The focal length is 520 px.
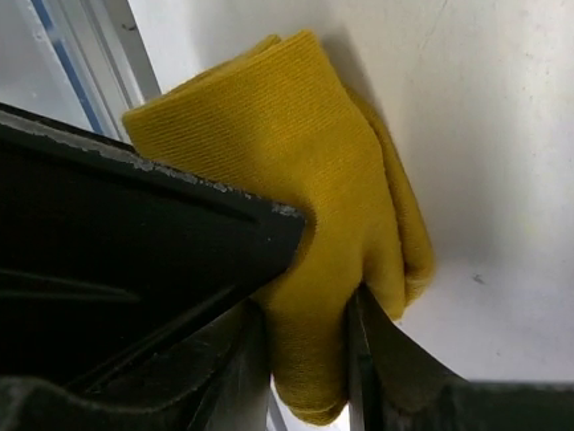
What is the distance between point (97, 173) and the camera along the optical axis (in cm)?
7.9

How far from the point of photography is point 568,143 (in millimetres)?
86

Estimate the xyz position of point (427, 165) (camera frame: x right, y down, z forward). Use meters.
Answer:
(0.032, -0.011, 0.115)

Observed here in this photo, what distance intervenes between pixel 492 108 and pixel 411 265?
5.3 cm

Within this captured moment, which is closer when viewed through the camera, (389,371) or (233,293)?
(389,371)

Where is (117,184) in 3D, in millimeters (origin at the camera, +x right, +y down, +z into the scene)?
(-26, -5, 82)

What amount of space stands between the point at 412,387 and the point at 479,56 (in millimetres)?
58

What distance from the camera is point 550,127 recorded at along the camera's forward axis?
87mm

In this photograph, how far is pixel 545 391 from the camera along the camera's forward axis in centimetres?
3.2

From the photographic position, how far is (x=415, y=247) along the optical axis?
0.130m

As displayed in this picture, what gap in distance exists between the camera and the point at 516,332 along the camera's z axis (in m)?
0.123

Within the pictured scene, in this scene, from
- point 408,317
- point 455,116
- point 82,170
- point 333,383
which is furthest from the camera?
point 408,317

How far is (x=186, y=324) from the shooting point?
0.100m

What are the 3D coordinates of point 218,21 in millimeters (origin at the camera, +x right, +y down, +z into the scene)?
(-19, -54, 147)

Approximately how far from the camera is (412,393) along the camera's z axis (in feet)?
0.228

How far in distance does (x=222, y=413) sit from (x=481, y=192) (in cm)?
6.8

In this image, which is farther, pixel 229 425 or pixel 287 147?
pixel 287 147

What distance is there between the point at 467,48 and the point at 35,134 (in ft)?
0.234

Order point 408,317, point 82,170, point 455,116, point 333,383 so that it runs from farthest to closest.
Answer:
point 408,317
point 333,383
point 455,116
point 82,170

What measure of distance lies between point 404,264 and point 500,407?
106 millimetres

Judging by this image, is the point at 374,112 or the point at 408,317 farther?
the point at 408,317

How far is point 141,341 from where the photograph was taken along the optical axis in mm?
97
